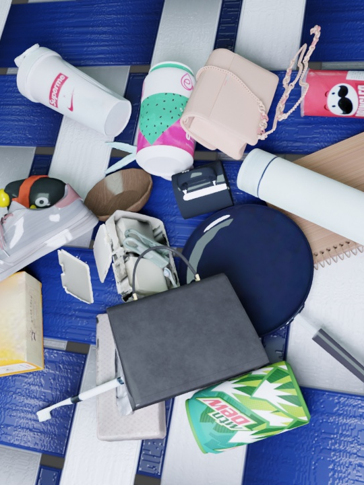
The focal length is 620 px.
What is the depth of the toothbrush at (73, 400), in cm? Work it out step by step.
Edge pixels: (37, 417), (123, 379)
True size parallel to the image plane ≈ 13.2 cm
Size in the image = sqrt((123 - 37)^2 + (417 - 379)^2) = 94 px
Distance from the camera = focal length * true size / size in the image = 620 * 13.2 / 94 = 87.1 cm
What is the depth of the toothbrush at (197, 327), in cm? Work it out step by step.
Edge pixels: (186, 284), (219, 382)
True size parallel to the image plane ≈ 14.5 cm
Size in the image = sqrt((219 - 186)^2 + (382 - 284)^2) = 103 px
Distance from the camera = focal length * true size / size in the image = 620 * 14.5 / 103 = 87.3 cm
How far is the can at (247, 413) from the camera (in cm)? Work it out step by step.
Edge pixels: (191, 430), (301, 390)
True size parallel to the image plane ≈ 15.1 cm
Size in the image = sqrt((301 - 191)^2 + (430 - 390)^2) = 117 px
Distance from the camera = focal length * true size / size in the image = 620 * 15.1 / 117 = 80.0 cm
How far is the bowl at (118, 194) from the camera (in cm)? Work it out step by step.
Edge pixels: (84, 202), (152, 184)
True size parallel to the image plane ≈ 11.1 cm
Size in the image = sqrt((152 - 84)^2 + (202 - 184)^2) = 70 px
Distance from the camera = focal length * true size / size in the image = 620 * 11.1 / 70 = 98.3 cm
